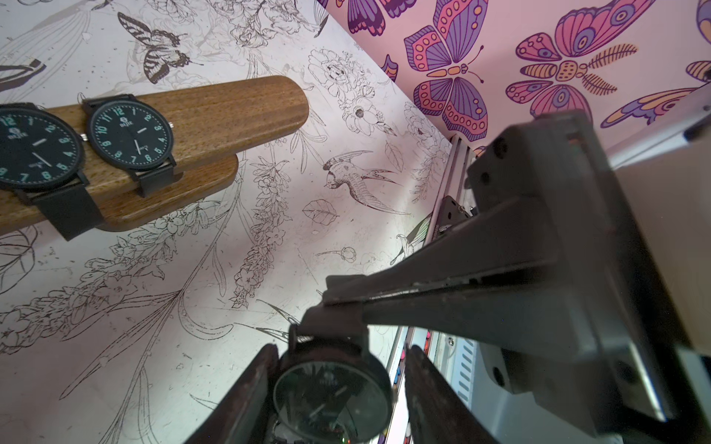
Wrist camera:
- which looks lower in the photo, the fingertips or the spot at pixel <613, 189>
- The fingertips
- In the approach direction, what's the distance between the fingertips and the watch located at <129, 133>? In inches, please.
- Approx. 3.7in
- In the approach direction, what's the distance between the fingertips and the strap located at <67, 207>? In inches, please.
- Approx. 2.4in
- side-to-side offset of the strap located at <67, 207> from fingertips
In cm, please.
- 15.0cm to the left
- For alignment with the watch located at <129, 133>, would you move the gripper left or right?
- Left
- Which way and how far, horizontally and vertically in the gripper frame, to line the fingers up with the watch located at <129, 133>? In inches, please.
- 5.1in to the left; 2.5in up
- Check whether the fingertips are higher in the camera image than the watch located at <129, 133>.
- No
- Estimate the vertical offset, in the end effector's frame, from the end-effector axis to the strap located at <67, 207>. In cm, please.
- 3.2cm up
